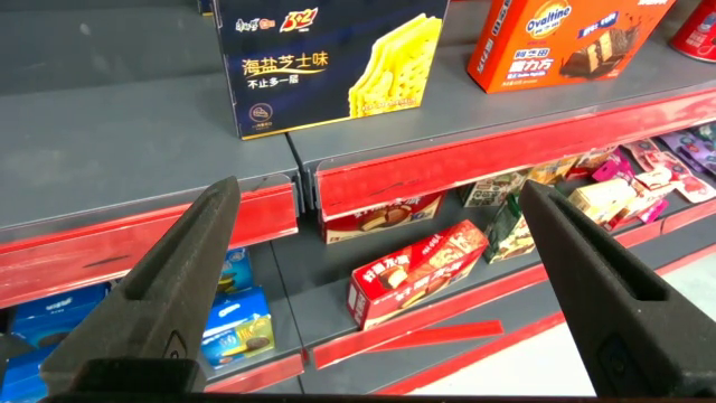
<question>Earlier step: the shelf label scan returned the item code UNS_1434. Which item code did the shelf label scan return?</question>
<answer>The shelf label scan returned the item code UNS_1434.</answer>
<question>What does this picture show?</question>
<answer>A two-fingered gripper is in front of dark store shelves with red edge strips, stocked with boxed and packaged snacks.</answer>
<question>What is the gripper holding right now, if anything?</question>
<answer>Nothing</answer>
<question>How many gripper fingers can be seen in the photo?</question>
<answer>Two</answer>
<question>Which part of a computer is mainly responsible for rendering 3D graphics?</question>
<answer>The graphics processor (GPU)</answer>
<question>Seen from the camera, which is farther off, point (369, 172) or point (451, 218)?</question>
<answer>Point (451, 218).</answer>
